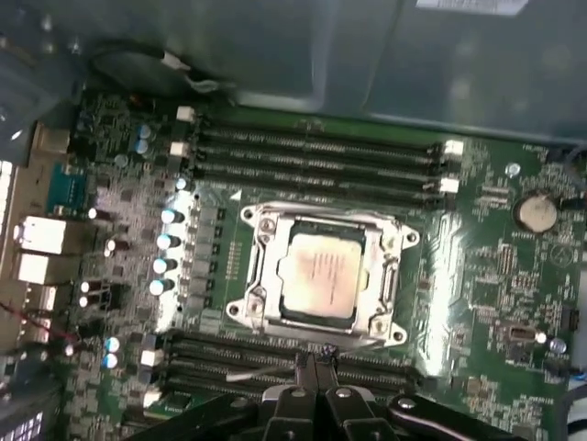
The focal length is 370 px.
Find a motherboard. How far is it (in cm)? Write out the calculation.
Location: (263, 234)
Edges: (81, 265), (579, 266)
Apparent size = √((579 - 81)² + (266 - 265)²) = 498 px
True size ≈ 29.1 cm
Depth = focal length · true size / apparent size = 370 · 29.1 / 498 = 21.6 cm
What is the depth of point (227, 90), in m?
0.207
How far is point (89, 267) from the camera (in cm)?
21.8
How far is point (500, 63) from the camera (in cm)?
13.8
